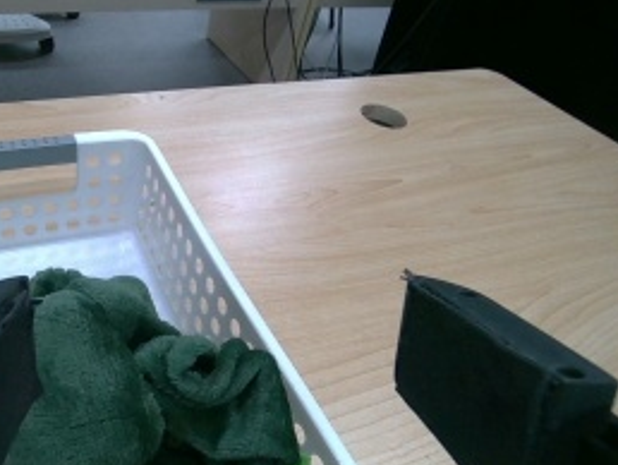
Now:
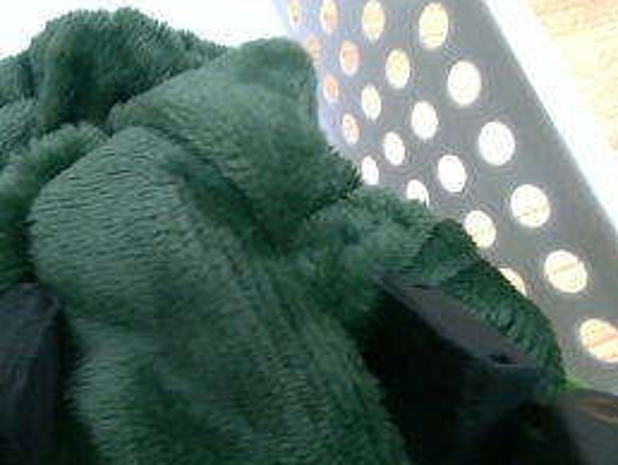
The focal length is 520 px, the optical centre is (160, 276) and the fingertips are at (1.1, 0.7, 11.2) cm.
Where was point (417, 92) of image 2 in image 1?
[211, 313]
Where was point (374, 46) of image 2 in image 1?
[195, 296]
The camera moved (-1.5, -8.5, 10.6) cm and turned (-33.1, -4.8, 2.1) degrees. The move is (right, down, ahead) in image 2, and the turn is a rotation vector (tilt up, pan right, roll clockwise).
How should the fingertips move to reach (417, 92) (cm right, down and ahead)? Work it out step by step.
Same point in image 1: (211, 313)
Lens distortion: small
Corrected for the turn = (211, 313) rotated by (33.1, 4.8, -2.1) degrees = (263, -18)
Shift in x = 263 − 417 = -154 px
Pixels from centre = 263 − 160 = 103 px
Depth = (focal length × move right − pixels from centre × move ahead) / shift = (520 × (-1.5) − 103 × 10.6) / (-154) = (-780 − 1091.8) / (-154) = -1871.8 / (-154) = 12.2 cm
Right of the camera = (x − centre x) × depth / focal length = (417 − 160) × 12.2 / 520 = 6.0 cm
Down from the camera = (y − centre y) × depth / focal length = (92 − 276) × 12.2 / 520 = -4.3 cm
From the fingertips = (right, down, depth) − fingertips = (6.0, -4.3, 12.2) − (1.1, 0.7, 11.2) = (4.9, -5.0, 1.0) cm
Between the fingers? no
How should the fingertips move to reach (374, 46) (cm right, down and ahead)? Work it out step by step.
Same point in image 1: (195, 296)
Lens distortion: small
Corrected for the turn = (195, 296) rotated by (33.1, 4.8, -2.1) degrees = (245, -40)
Shift in x = 245 − 374 = -129 px
Pixels from centre = 245 − 160 = 85 px
Depth = (focal length × move right − pixels from centre × move ahead) / shift = (520 × (-1.5) − 85 × 10.6) / (-129) = (-780 − 901) / (-129) = -1681 / (-129) = 13.0 cm
Right of the camera = (x − centre x) × depth / focal length = (374 − 160) × 13.0 / 520 = 5.3 cm
Down from the camera = (y − centre y) × depth / focal length = (46 − 276) × 13.0 / 520 = -5.8 cm
From the fingertips = (right, down, depth) − fingertips = (5.3, -5.8, 13.0) − (1.1, 0.7, 11.2) = (4.2, -6.5, 1.8) cm
Between the fingers? no
